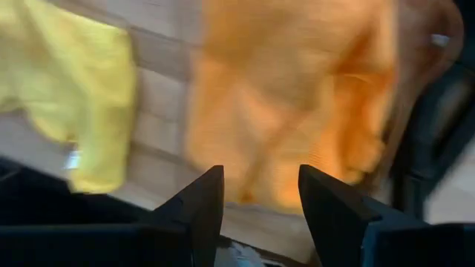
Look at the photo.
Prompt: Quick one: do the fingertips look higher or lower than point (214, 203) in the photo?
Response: higher

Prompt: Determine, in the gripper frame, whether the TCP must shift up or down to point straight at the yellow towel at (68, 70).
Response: up

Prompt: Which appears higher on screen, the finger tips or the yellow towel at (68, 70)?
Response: the yellow towel at (68, 70)

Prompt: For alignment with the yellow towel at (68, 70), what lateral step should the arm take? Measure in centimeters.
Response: 16.8 cm to the left

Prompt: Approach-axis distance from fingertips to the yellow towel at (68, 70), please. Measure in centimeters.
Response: 12.8 cm

